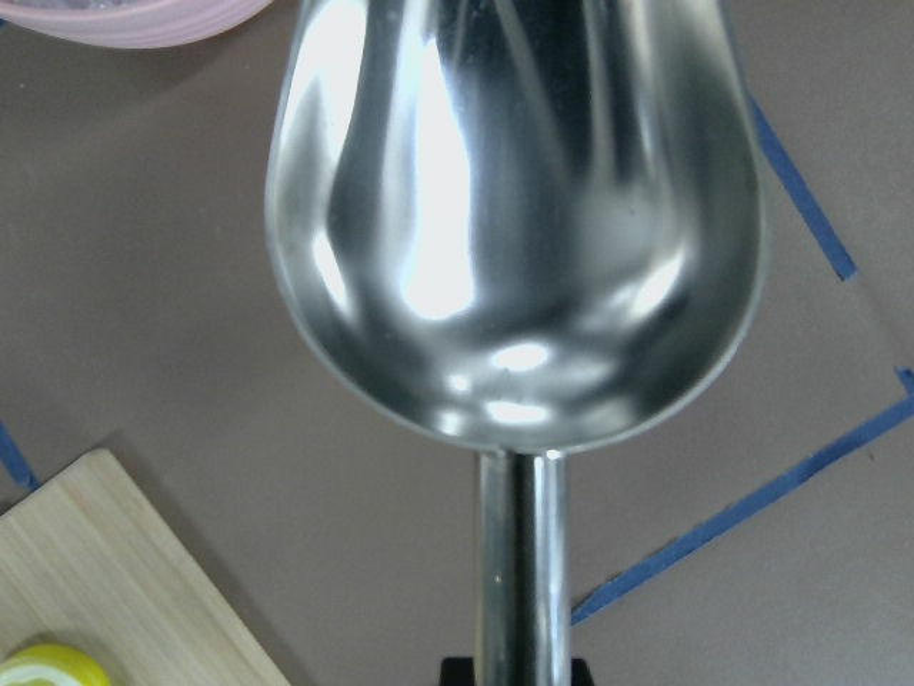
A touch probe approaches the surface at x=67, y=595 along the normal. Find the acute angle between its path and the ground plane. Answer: 89°
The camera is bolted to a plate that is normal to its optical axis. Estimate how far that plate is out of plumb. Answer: 88°
